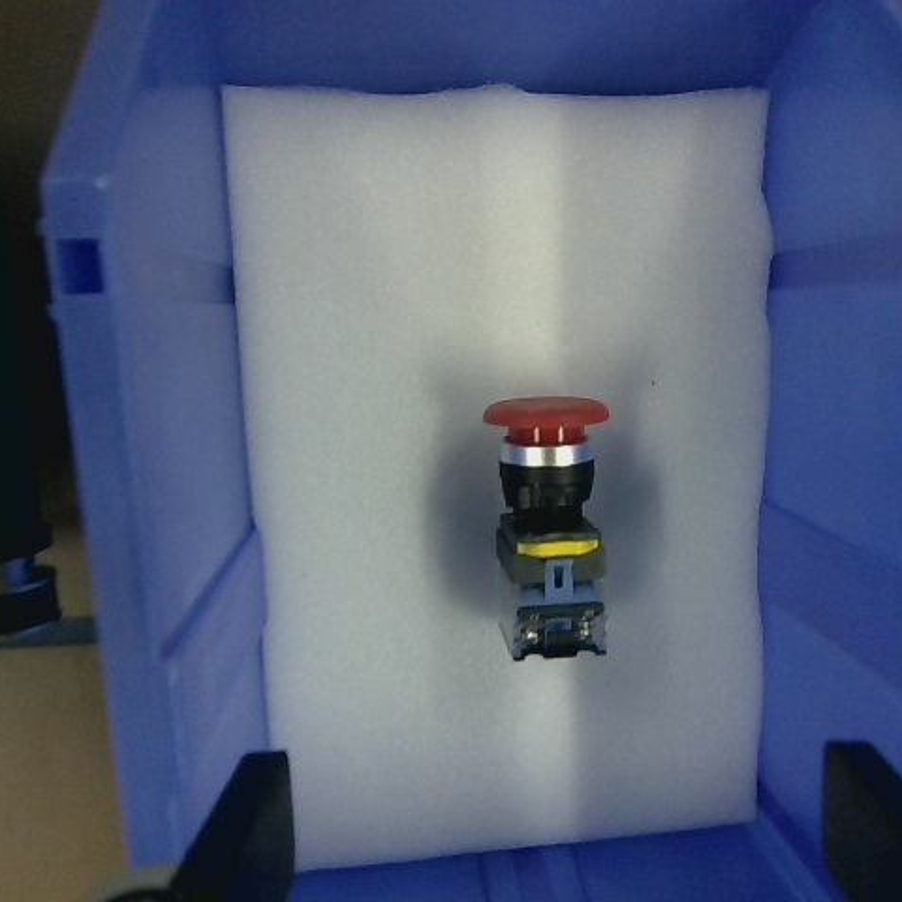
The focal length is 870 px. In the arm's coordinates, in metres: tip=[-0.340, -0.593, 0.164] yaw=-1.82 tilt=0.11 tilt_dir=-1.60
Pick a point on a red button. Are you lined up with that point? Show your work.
Red button: at (540, 421)
Spot straight below the gripper: (478, 580)
Error right in the image ~ 0.016 m
Error up in the image ~ 0.057 m
Image right, in the arm's axes = (cos(yaw), sin(yaw)) = (cos(-1.82), sin(-1.82)) = (-0.247, -0.969)
Image up, in the arm's axes = (-sin(yaw), cos(yaw)) = (0.969, -0.247)
Move = error right * image right + error up * image up = 0.016 * (-0.247, -0.969) + 0.057 * (0.969, -0.247) = (0.051, -0.030) m
Goal = tip + move = (-0.340, -0.593) + (0.051, -0.030) = (-0.289, -0.623) m
Length of the move = sqrt(0.051**2 + (-0.030)**2) = 0.059 m
Lined up (within 0.02 m)? 0.059 >= 0.02, so no
